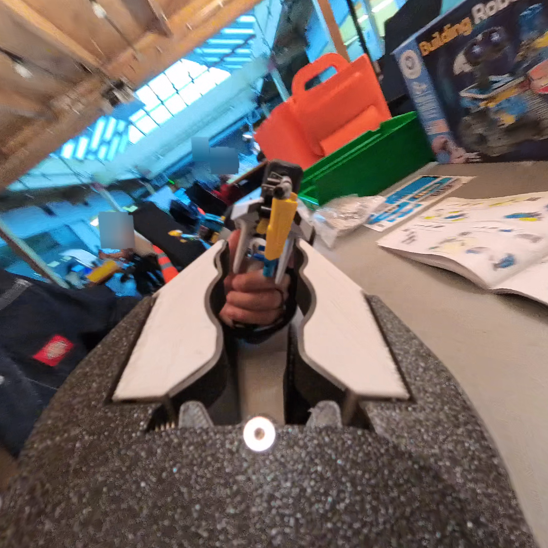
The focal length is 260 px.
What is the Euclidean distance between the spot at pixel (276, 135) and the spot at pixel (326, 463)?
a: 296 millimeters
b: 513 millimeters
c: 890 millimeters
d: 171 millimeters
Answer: c
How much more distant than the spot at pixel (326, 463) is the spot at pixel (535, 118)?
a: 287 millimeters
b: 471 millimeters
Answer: a
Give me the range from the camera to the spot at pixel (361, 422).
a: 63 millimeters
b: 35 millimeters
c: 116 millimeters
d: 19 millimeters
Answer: a
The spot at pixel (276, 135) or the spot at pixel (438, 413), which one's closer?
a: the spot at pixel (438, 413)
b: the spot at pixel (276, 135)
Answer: a
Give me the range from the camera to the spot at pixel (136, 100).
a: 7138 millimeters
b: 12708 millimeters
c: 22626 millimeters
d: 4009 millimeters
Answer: d
